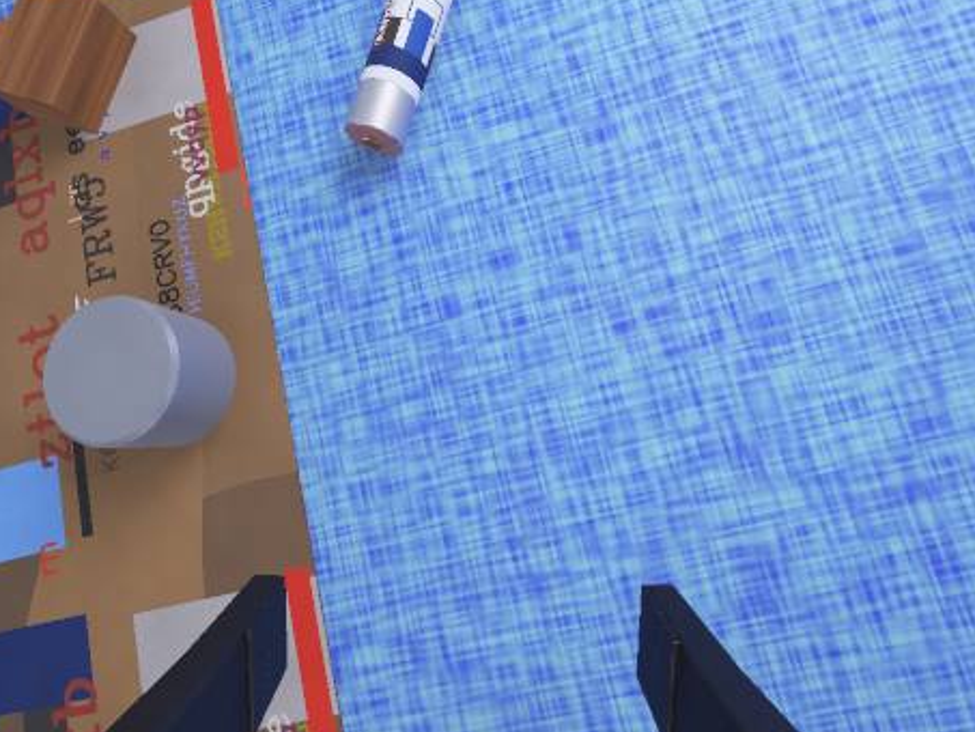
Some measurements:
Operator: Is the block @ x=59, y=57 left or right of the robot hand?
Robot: left
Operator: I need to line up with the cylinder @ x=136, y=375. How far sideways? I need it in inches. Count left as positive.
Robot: +3.3
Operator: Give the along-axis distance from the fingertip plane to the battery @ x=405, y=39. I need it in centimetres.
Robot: 7.1
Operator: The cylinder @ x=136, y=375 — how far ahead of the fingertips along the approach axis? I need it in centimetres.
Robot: 4.2
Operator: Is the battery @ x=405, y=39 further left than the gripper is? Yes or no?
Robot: Yes.
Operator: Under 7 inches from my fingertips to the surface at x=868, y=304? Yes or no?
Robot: Yes.
